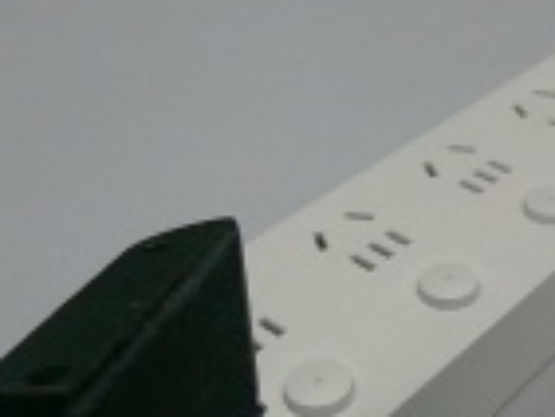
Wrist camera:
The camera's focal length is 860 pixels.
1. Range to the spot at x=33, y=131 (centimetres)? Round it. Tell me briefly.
The distance from the camera to the spot at x=33, y=131 is 36cm.
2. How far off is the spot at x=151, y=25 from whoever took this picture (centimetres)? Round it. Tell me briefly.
The range from the camera to the spot at x=151, y=25 is 44cm.
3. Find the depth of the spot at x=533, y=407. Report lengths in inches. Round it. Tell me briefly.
The spot at x=533, y=407 is at a depth of 8in.
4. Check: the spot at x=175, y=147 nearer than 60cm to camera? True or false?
True.
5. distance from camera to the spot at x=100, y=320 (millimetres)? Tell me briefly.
The camera sees the spot at x=100, y=320 at a depth of 88mm.
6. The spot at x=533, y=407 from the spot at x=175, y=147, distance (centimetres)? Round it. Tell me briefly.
The actual distance between the spot at x=533, y=407 and the spot at x=175, y=147 is close to 18cm.
